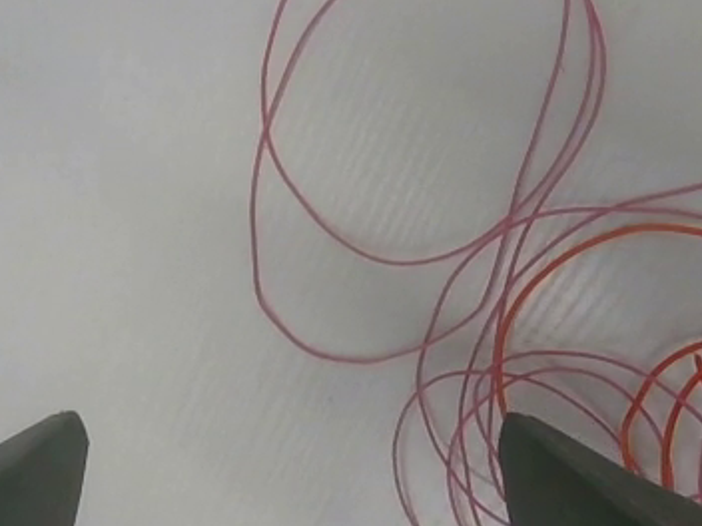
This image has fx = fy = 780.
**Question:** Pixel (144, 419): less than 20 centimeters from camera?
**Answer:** No.

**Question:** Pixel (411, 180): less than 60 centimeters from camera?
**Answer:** Yes.

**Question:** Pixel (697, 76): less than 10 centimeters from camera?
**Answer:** No.

